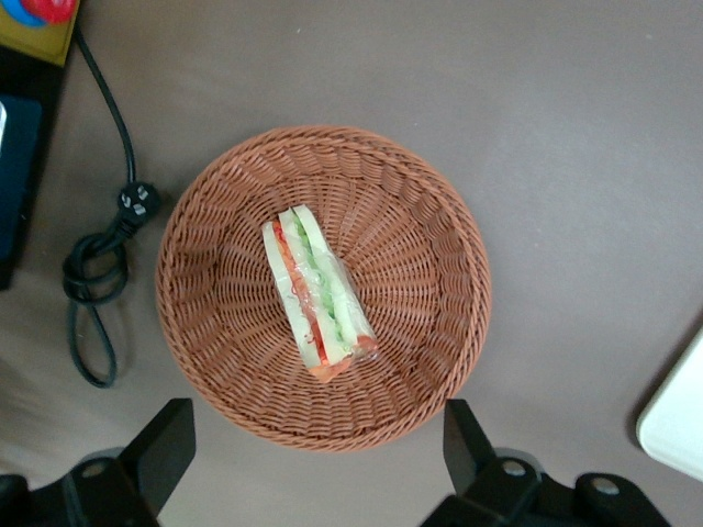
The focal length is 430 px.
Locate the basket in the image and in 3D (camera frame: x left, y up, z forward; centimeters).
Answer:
(424,220), at (-6.2, 4.4, 38.1)

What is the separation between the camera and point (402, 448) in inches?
17.89

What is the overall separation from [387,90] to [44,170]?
1.120 ft

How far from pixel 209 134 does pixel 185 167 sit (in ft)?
0.130

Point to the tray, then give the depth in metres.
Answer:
[678, 422], 0.423 metres

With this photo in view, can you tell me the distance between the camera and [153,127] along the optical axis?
401mm

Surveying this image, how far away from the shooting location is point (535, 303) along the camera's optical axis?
41.3 cm

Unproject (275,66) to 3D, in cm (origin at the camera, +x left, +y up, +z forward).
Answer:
(7.2, 18.3, 38.3)

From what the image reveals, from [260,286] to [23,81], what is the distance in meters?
0.257

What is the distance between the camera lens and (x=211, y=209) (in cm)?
37.6

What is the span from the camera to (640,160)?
14.94 inches

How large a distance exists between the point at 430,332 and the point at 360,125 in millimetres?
204

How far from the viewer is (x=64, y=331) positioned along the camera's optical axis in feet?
1.480

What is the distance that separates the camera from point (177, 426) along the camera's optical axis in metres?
0.134

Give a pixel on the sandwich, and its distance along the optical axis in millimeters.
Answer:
(315, 292), 326 millimeters

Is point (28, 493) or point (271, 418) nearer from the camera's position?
point (28, 493)

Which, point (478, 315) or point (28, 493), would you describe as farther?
point (478, 315)

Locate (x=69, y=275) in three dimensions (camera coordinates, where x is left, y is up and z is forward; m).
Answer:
(0.276, -0.006, 0.410)

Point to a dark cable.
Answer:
(99, 286)

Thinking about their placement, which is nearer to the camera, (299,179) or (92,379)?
(299,179)

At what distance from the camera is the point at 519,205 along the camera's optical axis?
39.4 cm
